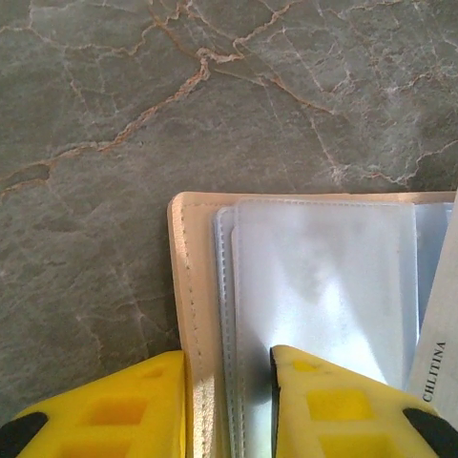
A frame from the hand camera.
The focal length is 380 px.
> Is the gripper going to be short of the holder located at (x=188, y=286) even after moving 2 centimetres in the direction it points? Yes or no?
No
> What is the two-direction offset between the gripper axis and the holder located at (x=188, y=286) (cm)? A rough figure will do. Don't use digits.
Left by one centimetre; up by two centimetres
